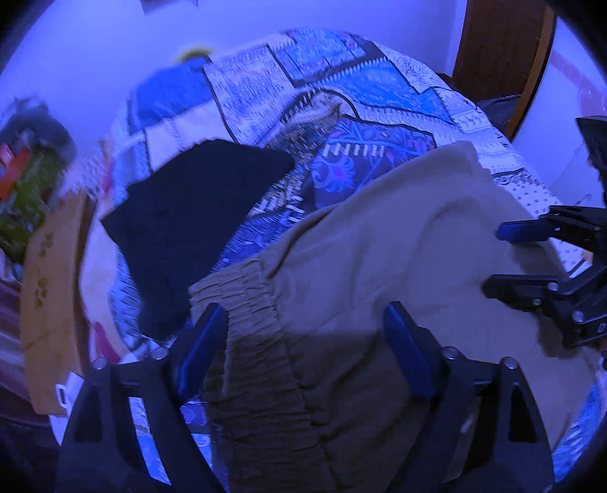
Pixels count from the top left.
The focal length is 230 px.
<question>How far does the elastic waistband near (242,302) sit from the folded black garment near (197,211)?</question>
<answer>8.1 in</answer>
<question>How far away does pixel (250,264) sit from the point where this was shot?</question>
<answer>5.2 in</answer>
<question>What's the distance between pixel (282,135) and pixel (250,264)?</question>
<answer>9.5 in</answer>
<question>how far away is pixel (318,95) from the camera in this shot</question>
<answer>11.5 in</answer>
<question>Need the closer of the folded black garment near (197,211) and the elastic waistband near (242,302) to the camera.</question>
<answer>The elastic waistband</answer>
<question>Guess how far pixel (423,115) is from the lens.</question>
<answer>11.0 in</answer>
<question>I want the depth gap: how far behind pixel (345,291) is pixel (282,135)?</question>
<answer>7.5 in</answer>
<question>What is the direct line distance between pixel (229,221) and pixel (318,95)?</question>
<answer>8.7 in</answer>
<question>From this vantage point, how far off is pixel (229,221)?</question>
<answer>10.2 in</answer>
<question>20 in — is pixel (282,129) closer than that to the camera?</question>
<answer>Yes</answer>
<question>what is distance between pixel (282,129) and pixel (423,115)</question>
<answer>8.5 in</answer>
